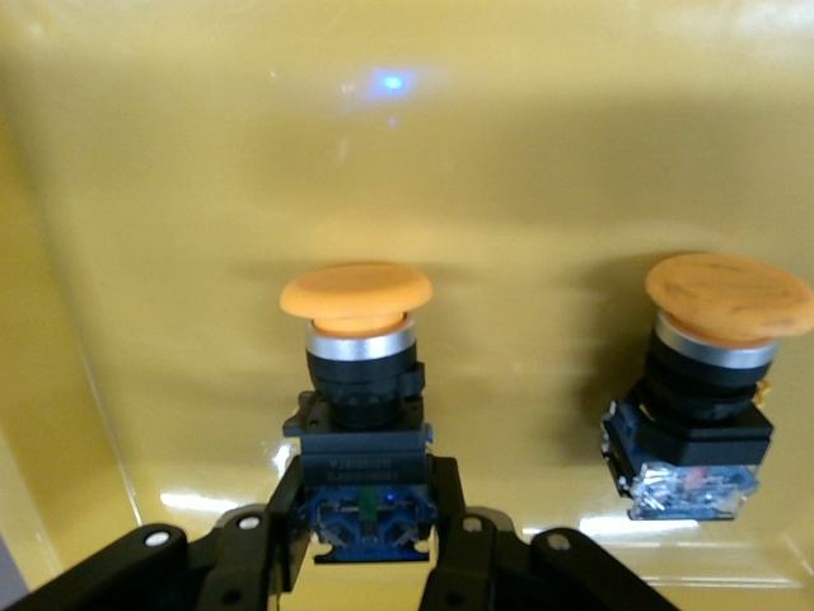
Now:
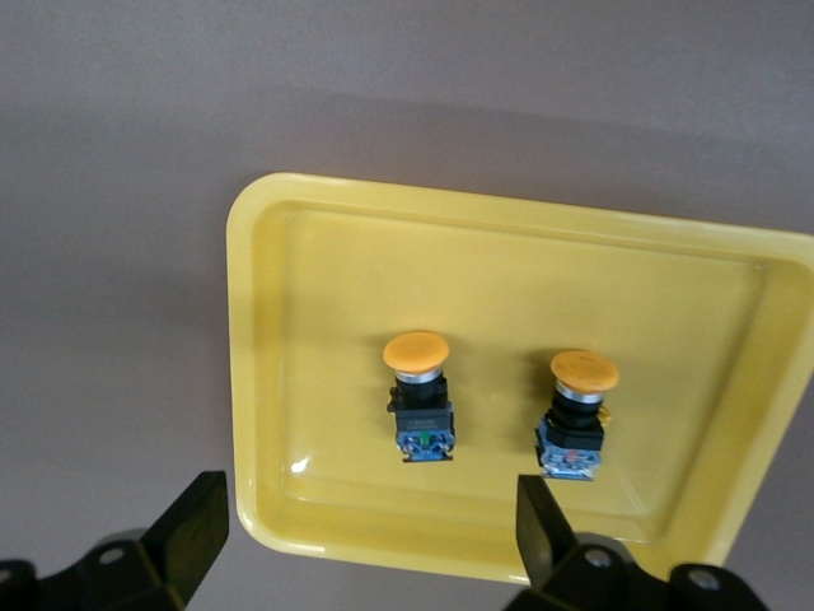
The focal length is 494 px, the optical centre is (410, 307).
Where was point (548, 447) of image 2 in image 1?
[645, 464]
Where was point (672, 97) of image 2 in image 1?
out of view
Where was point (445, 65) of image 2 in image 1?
out of view
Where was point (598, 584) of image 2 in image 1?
on the gripper
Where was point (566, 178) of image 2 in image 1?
out of view
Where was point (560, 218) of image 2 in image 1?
out of view
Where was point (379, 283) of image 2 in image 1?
[256, 133]
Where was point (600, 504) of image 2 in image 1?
[718, 536]
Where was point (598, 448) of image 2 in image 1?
[756, 460]
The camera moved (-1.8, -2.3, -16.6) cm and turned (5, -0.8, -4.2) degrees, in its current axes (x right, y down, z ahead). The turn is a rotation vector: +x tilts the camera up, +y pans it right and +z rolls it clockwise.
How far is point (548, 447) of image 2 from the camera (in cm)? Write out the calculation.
In image 1: (645, 464)
Lens distortion: small
Corrected for the turn = (645, 464) rotated by (-5, 0.8, 4.2) degrees = (647, 532)
Parallax in x = 647 - 548 = 99 px
Pixels from centre = 647 - 410 = 237 px
Depth = (focal length * move right - pixels from centre * move ahead) / parallax = (494 * (-1.8) - 237 * (-16.6)) / 99 = (-889.2 - (-3934.2)) / 99 = 3045 / 99 = 30.8 cm
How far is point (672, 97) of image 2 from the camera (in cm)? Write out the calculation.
In image 1: out of view, so can't triangulate
Depth: about 25.5 cm
